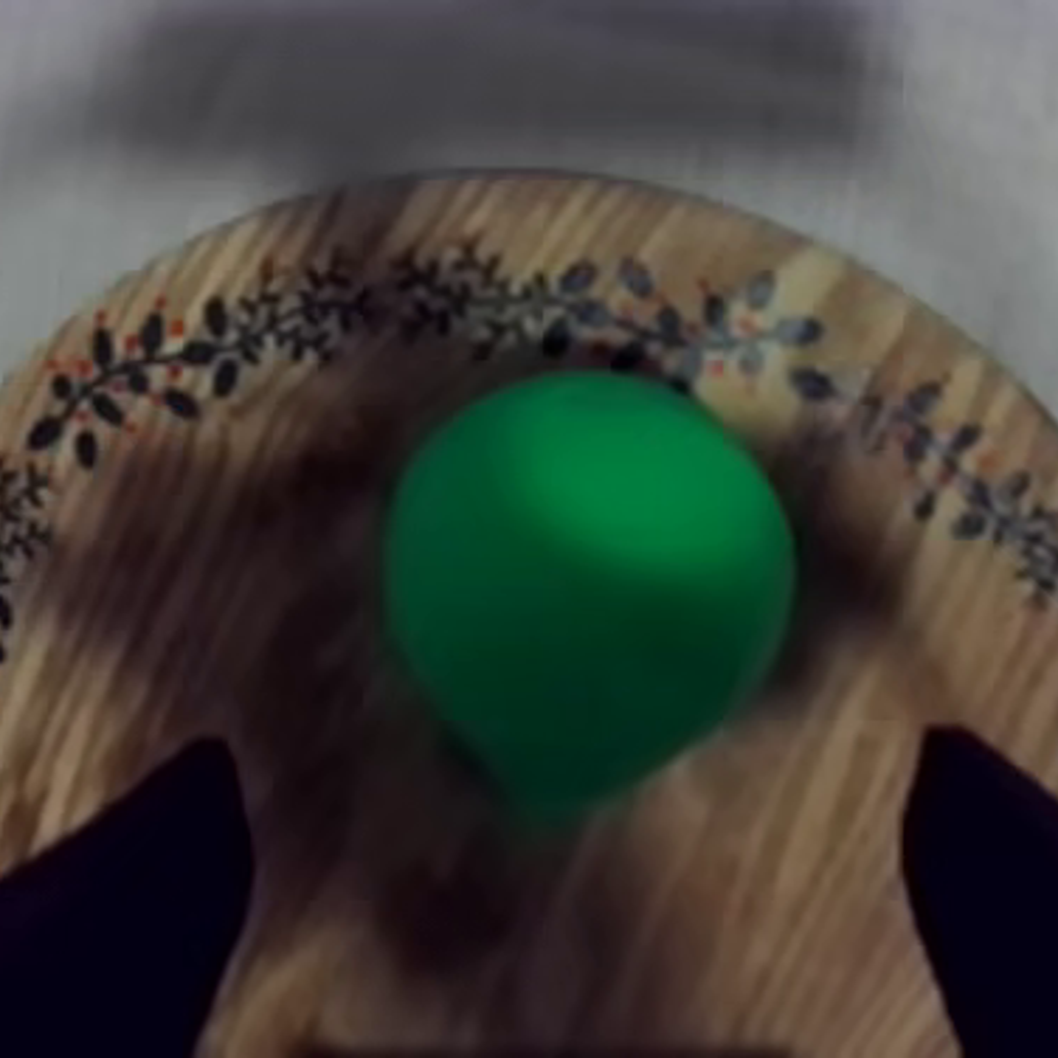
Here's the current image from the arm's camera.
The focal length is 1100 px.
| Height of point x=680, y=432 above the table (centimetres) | 5.0 |
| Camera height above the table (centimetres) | 20.7 |
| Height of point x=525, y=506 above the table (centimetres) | 5.7 |
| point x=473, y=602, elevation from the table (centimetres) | 5.6 |
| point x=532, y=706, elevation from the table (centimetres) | 5.6 |
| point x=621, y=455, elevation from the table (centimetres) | 5.4 |
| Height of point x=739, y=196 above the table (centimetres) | 0.0 |
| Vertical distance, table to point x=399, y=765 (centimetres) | 0.0 |
